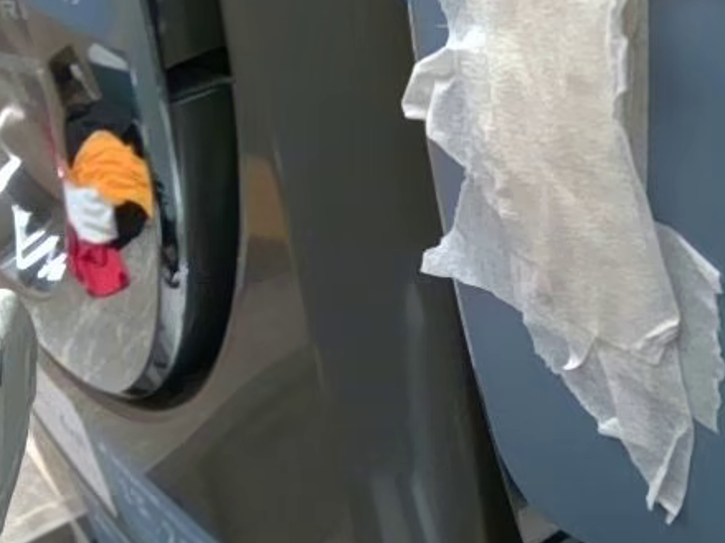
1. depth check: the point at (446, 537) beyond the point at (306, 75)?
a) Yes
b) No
a)
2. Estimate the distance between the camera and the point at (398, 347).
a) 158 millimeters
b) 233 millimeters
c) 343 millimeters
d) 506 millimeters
c)
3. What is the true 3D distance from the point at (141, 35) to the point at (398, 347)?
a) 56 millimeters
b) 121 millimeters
b)
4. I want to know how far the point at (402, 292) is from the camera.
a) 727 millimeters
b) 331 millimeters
b)
